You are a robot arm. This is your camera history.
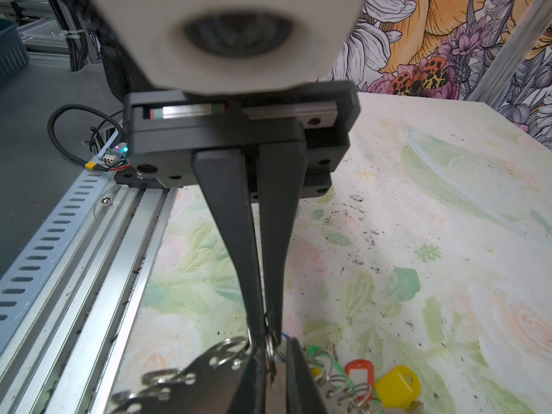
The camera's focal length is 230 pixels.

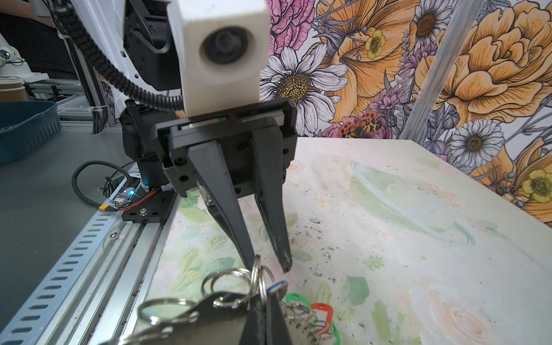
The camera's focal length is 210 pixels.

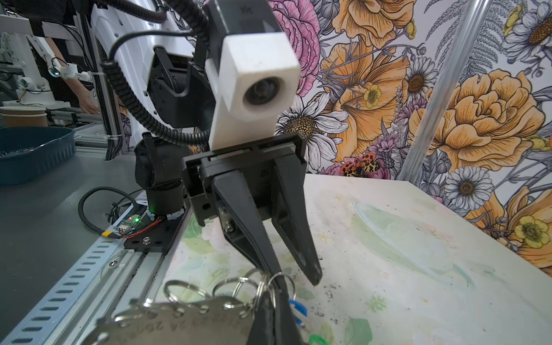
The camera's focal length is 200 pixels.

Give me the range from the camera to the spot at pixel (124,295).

25.8 cm

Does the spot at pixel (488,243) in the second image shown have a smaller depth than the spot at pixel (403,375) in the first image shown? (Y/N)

N

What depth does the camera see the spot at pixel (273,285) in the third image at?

8.9 cm

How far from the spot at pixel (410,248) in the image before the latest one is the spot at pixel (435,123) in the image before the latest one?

56.1 cm

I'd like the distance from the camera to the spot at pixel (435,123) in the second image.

73.1 cm

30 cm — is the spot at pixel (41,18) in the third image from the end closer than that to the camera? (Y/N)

N

